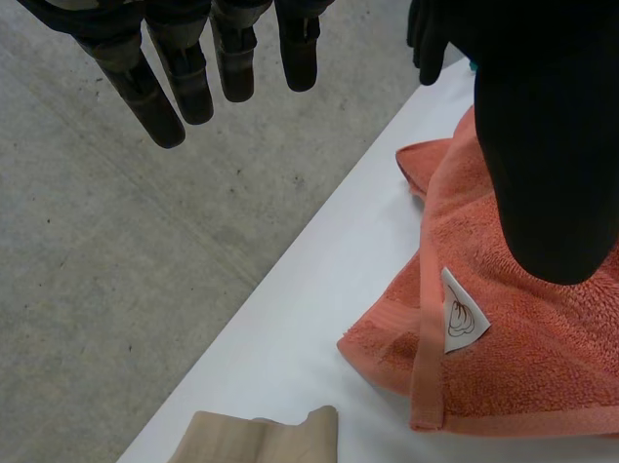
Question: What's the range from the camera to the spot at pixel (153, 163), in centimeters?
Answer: That's 64.1 cm.

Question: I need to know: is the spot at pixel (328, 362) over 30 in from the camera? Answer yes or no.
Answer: No.

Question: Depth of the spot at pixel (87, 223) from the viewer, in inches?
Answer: Depth: 23.2 in.

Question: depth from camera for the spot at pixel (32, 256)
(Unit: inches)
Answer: 21.8 in or so.

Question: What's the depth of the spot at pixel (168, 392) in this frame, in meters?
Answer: Depth: 0.625 m.

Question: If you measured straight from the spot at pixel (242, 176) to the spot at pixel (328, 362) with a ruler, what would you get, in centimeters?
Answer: About 43.7 cm, straight-line.

